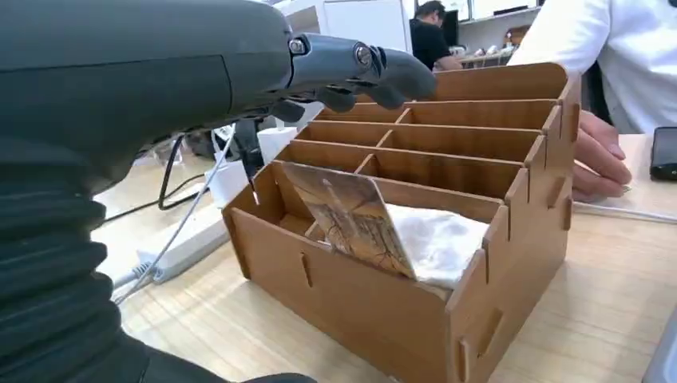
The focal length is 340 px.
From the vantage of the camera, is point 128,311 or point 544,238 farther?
point 128,311

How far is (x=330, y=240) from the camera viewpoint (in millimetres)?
174

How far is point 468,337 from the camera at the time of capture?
144 mm

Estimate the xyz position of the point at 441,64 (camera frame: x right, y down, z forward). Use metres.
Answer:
(0.498, -0.667, 1.758)

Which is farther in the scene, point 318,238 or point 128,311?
point 128,311

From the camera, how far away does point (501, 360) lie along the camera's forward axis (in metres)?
0.182

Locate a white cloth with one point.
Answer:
[441,240]

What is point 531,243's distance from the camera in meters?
0.180

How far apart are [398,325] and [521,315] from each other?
82mm

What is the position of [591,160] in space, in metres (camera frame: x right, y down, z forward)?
(0.200, -0.026, 0.273)

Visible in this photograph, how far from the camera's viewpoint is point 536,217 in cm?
17.8

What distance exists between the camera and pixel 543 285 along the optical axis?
0.212m

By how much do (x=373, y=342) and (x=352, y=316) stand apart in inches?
0.68

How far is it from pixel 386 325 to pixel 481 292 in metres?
0.049

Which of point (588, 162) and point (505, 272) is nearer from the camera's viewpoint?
point (505, 272)

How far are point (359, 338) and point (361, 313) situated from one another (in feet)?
0.072

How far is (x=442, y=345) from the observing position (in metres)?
0.140

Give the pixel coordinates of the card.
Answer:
(351,216)

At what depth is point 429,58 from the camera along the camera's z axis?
1.758 m
